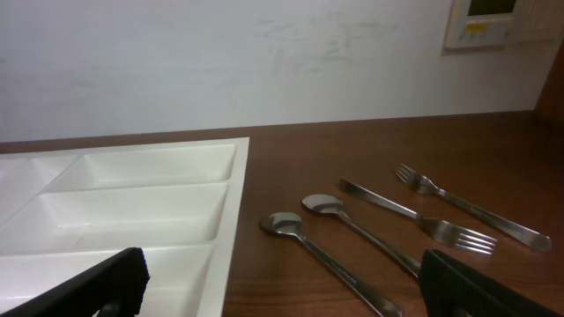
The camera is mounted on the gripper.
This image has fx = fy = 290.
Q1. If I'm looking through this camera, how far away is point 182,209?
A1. Approximately 346 mm.

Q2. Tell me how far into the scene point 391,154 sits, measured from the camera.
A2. Approximately 485 mm.

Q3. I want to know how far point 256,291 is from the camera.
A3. Approximately 275 mm.

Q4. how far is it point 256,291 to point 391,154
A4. Approximately 328 mm.

